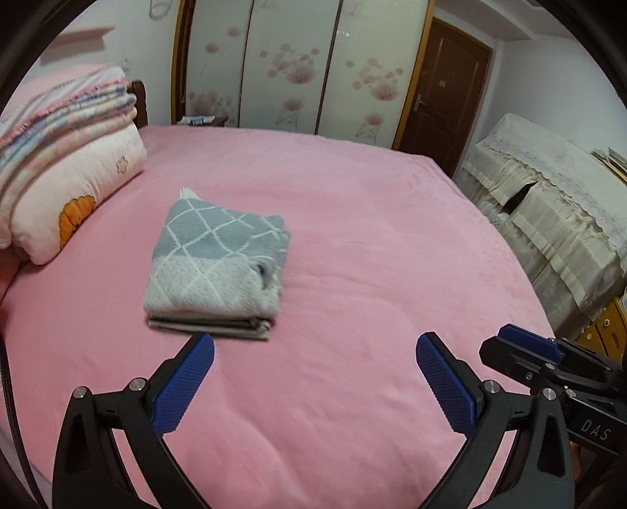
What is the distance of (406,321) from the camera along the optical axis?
46.7 cm

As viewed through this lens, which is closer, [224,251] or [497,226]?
[224,251]

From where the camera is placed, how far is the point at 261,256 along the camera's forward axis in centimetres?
43.5

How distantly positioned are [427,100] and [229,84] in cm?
211.5

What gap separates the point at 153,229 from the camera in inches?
22.37

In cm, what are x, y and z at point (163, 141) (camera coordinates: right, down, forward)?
(-88.1, -73.3, 109.0)

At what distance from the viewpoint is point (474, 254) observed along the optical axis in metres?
0.689

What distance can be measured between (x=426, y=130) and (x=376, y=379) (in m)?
2.937

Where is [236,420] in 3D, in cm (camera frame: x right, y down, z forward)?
(-11.4, 23.5, 29.9)

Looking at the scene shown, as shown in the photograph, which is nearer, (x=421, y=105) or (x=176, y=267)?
(x=176, y=267)

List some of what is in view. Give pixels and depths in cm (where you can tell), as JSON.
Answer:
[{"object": "brown door", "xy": [443, 90], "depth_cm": 191.7}, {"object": "pink bed", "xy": [372, 243], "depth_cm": 64.3}, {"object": "cloth-covered cabinet", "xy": [549, 204]}]

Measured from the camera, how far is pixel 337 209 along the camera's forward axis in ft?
2.460

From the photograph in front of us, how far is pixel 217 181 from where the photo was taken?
0.802m

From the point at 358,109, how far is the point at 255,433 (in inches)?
87.31

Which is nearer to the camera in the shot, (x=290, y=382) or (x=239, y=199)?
(x=290, y=382)

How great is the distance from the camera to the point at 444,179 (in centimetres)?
118.3

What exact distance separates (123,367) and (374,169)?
3.868 ft

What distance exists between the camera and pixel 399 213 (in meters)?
0.790
